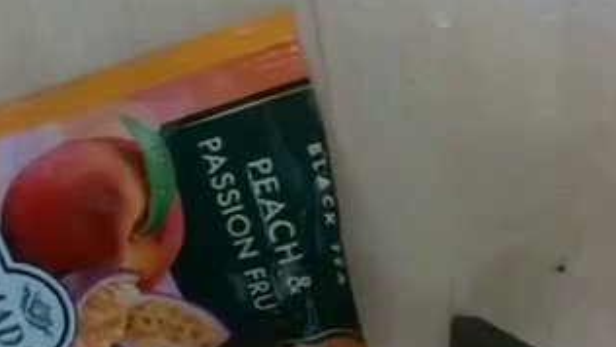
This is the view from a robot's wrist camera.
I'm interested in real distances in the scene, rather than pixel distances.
Pixel (67,57) to pixel (32,186), how far? My estimate is 2.1 cm.
Estimate the camera's range to the orange peach sachet near (112,242). The depth is 10.3 cm.
What is the distance between the camera and pixel (482,244)? The depth is 10.0 cm.
What distance is pixel (338,123) from the camera at? 9.8 cm.
